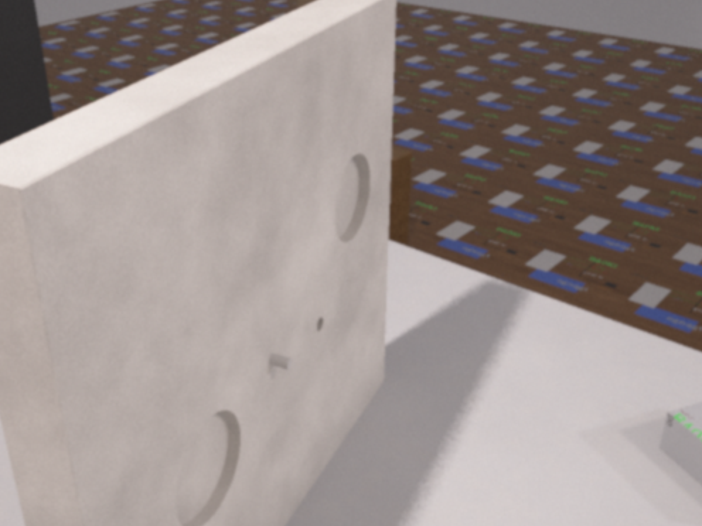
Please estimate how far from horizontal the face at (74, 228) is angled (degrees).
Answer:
90
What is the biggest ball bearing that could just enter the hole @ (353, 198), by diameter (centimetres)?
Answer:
3.6
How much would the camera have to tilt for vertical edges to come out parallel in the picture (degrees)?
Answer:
29
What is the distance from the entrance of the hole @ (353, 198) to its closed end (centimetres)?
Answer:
0.5
